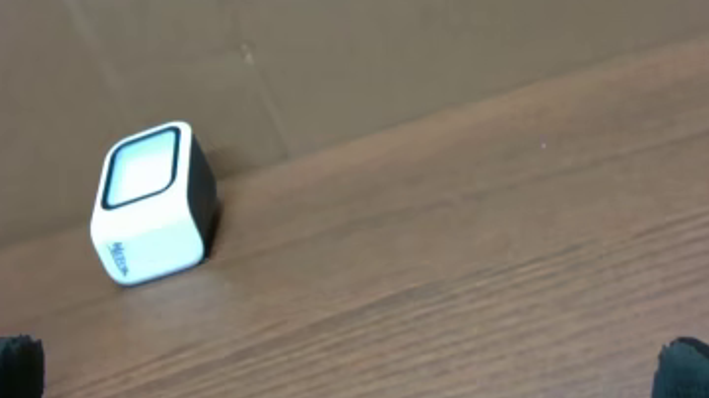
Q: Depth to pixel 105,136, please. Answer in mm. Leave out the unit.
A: 677
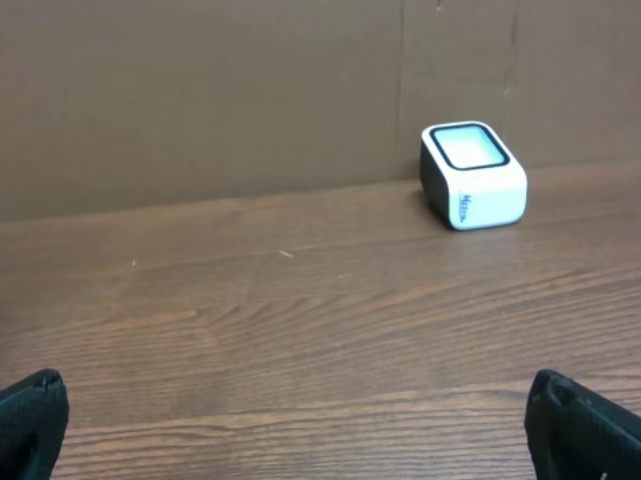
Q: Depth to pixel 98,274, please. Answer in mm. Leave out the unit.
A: 462
